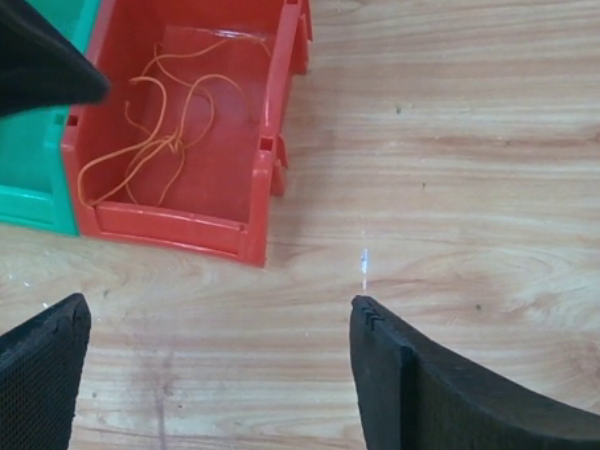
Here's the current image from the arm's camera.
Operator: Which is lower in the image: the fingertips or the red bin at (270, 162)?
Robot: the fingertips
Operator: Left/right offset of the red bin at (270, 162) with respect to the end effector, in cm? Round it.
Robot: right: 2 centimetres
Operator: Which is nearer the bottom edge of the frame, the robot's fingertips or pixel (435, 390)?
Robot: pixel (435, 390)
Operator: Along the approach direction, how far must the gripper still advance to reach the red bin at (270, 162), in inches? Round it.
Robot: around 6 inches
